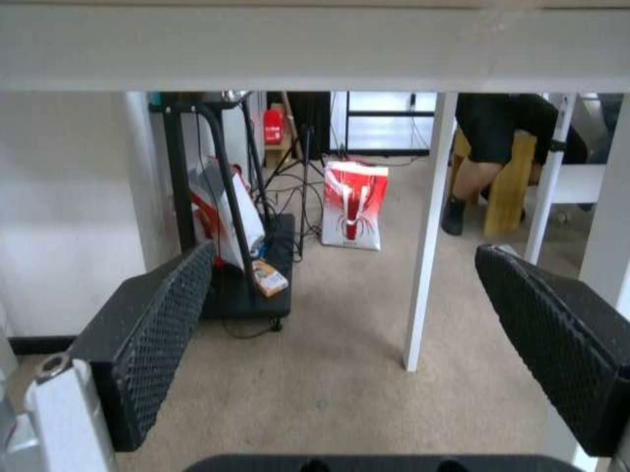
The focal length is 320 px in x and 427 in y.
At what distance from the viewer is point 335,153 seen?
2.916 m

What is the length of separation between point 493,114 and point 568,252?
647 mm

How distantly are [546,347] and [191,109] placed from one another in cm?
99.0

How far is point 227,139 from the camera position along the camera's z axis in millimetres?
1458

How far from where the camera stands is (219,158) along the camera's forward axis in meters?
0.969

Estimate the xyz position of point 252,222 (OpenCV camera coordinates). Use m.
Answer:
(-0.241, -0.036, 1.205)

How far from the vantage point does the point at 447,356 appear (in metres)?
1.018

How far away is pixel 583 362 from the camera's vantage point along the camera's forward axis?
7.3cm

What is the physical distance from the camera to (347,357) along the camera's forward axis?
3.340ft

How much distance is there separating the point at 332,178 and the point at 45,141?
1.029 meters

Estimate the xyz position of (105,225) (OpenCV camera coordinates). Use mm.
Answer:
(-593, -21, 892)

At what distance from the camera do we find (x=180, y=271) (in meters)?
0.092

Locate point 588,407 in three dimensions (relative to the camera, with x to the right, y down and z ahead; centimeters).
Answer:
(6.3, 3.0, 7.3)

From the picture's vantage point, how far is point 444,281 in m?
1.355

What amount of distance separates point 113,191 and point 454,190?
158.4cm

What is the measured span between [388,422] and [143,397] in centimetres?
86.2

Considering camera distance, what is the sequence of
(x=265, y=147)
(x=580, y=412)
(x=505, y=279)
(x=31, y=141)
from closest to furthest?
(x=580, y=412), (x=505, y=279), (x=31, y=141), (x=265, y=147)

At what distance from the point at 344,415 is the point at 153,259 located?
2.220 ft

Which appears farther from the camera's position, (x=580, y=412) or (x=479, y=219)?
(x=479, y=219)

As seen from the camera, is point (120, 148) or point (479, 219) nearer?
point (120, 148)

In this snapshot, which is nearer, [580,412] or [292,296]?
[580,412]

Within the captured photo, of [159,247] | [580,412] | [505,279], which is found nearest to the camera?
[580,412]

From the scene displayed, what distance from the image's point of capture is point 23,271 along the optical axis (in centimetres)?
92.5
